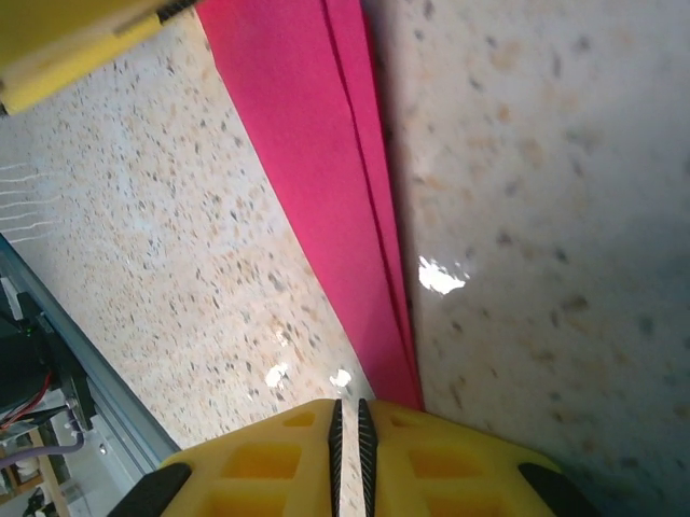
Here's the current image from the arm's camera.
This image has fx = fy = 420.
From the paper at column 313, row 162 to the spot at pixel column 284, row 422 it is two inches.
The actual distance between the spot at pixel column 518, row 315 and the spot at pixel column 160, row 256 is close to five inches.
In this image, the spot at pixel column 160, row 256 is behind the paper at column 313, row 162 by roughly three inches.
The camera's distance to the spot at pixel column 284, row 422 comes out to three inches.
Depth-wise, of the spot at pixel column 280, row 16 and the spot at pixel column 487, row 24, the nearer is the spot at pixel column 487, row 24.
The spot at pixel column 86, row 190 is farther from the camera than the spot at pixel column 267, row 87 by five inches.
